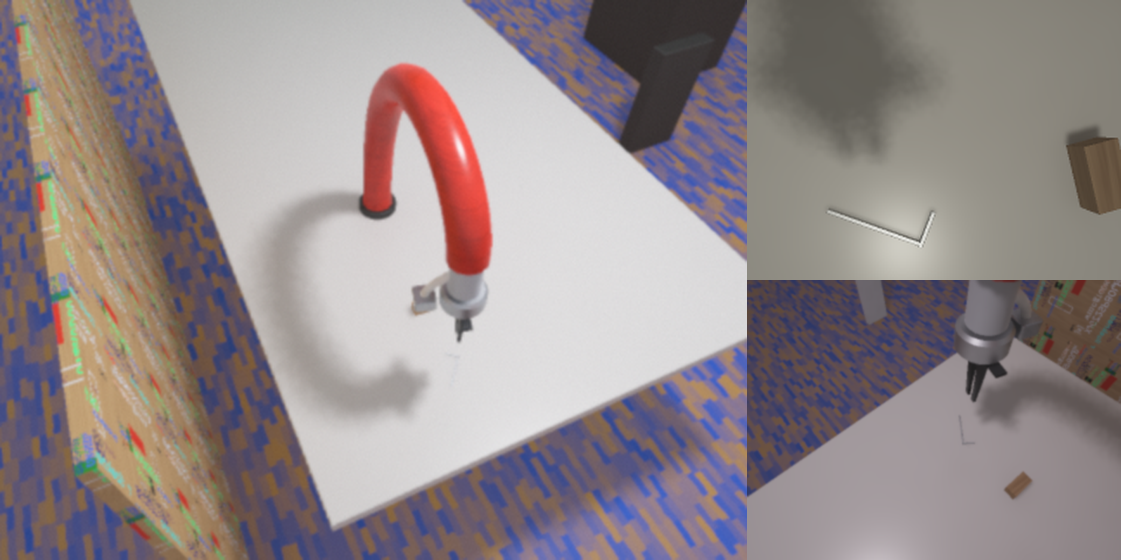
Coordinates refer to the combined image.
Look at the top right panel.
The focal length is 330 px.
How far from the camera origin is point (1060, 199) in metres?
0.25

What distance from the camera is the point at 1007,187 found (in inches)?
9.69

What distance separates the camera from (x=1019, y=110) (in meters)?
0.25

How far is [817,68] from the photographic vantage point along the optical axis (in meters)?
0.22

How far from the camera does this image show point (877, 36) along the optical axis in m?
0.23

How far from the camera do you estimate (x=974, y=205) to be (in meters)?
0.24

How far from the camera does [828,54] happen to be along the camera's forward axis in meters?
0.22

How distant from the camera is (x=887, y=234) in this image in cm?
23.0

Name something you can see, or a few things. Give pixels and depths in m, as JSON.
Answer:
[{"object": "block", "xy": [1099, 175], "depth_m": 0.235}, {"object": "hex key", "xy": [885, 230], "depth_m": 0.228}]
